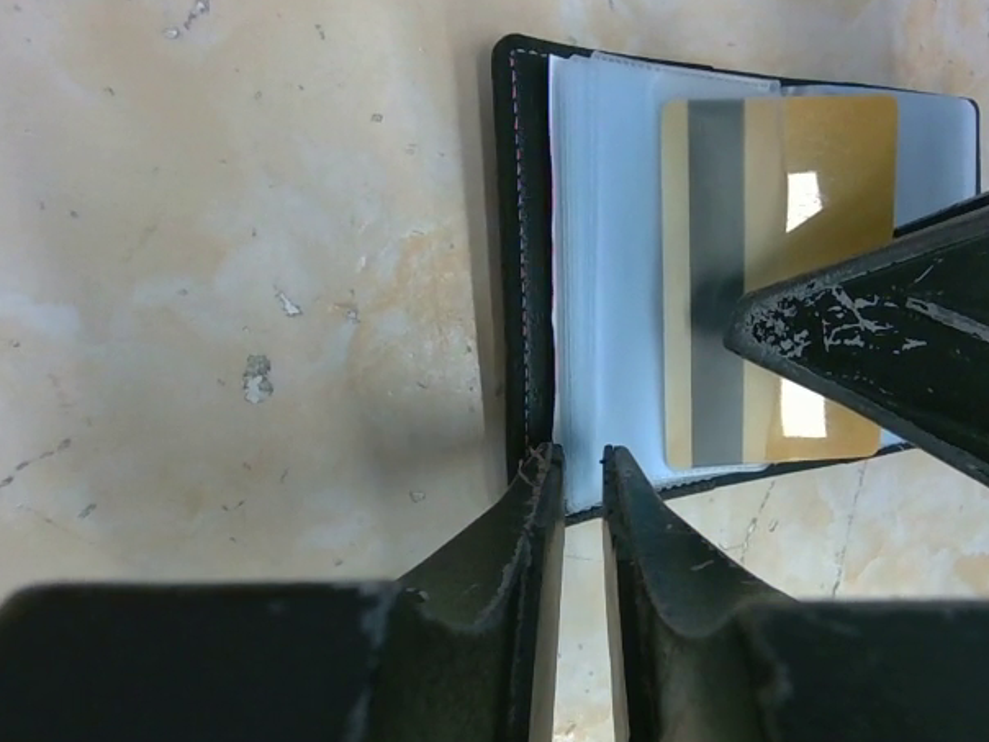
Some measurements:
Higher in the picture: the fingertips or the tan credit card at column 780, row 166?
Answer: the tan credit card at column 780, row 166
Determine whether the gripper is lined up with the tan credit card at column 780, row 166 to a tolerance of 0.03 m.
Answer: no
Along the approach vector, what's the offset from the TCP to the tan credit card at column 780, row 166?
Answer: 57 mm
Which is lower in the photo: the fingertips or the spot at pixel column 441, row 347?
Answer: the fingertips
